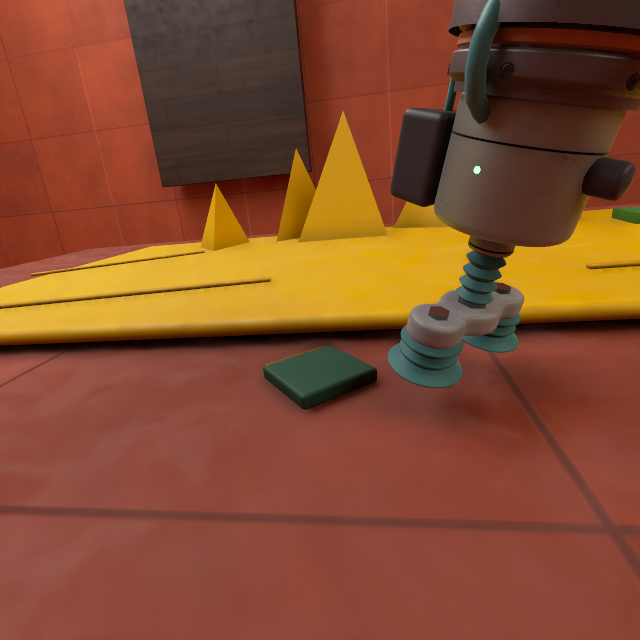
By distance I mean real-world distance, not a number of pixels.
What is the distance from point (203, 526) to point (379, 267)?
0.316 metres

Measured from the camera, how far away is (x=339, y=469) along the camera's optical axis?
145mm

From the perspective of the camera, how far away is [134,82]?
5.079 ft

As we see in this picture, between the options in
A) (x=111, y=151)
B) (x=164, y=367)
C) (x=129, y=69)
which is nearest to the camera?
(x=164, y=367)

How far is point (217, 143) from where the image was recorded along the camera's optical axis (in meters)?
1.485

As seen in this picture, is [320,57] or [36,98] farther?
[36,98]

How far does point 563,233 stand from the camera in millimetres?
136

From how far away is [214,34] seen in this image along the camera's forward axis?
1370mm

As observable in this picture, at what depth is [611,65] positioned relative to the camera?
0.102 metres

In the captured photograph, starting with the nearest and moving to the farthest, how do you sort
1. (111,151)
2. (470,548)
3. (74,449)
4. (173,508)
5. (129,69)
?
(470,548), (173,508), (74,449), (129,69), (111,151)

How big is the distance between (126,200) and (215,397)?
1.782 meters

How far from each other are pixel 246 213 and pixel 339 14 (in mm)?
781

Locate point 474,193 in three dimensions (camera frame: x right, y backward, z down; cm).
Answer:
(5.3, -13.4, -4.3)

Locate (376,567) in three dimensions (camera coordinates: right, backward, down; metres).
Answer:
(0.015, -0.106, 0.067)

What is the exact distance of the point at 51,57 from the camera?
5.116 ft

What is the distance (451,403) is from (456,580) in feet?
0.288

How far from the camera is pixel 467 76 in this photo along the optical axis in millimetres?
115

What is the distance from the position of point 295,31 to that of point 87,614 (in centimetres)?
162.3

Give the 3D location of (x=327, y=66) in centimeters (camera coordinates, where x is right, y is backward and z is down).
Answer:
(2.8, -144.3, -93.0)

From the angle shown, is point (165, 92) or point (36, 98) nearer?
point (165, 92)

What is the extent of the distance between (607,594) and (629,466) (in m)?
0.055

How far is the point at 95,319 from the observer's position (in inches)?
12.22

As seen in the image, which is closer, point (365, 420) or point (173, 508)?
point (173, 508)
